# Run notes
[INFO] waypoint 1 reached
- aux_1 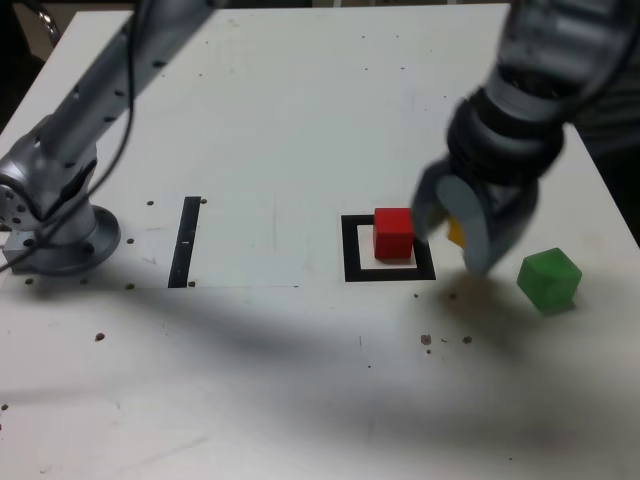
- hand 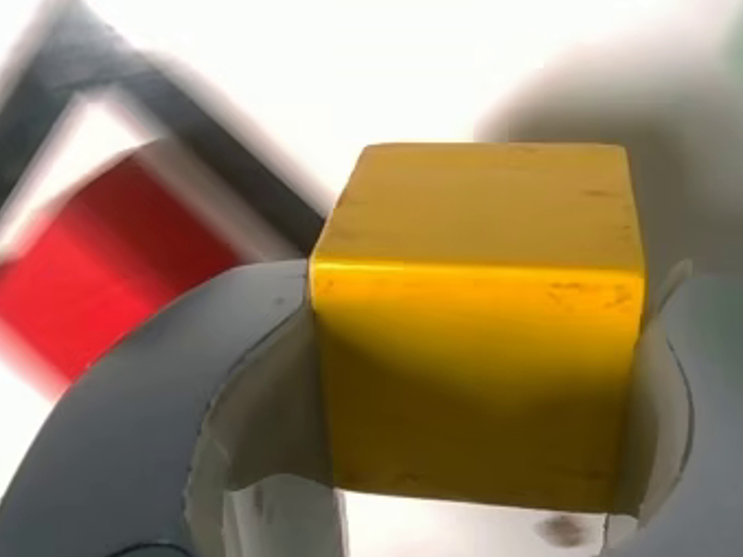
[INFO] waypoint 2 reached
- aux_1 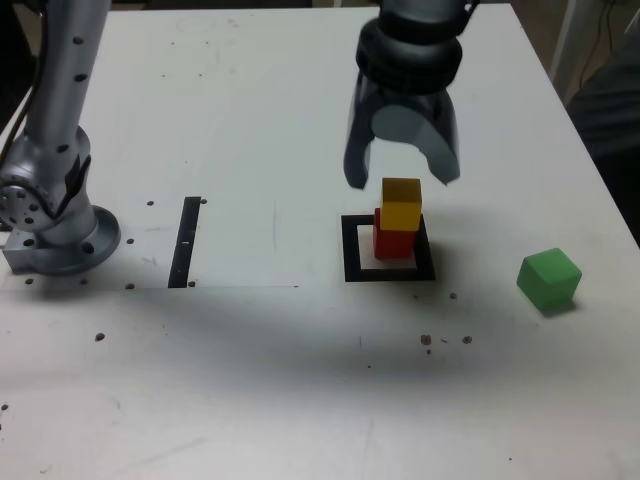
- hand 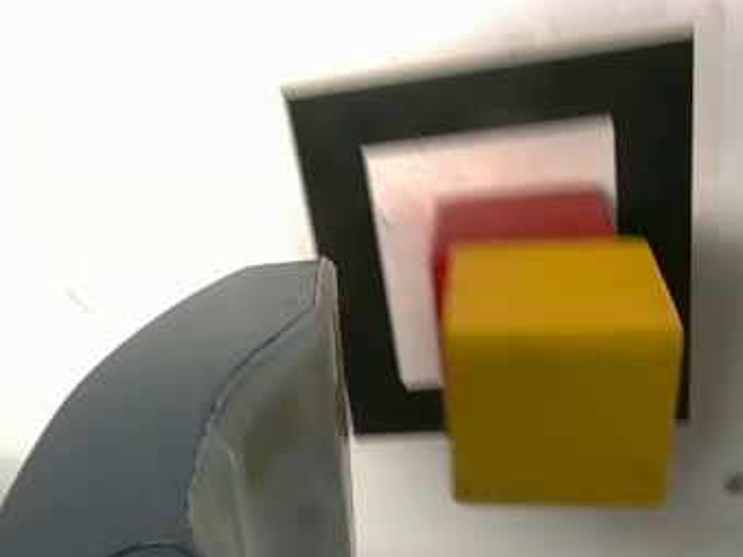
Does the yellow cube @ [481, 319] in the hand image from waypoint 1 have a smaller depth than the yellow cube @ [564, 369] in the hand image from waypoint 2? yes
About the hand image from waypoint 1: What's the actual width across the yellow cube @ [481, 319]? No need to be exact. 4 cm
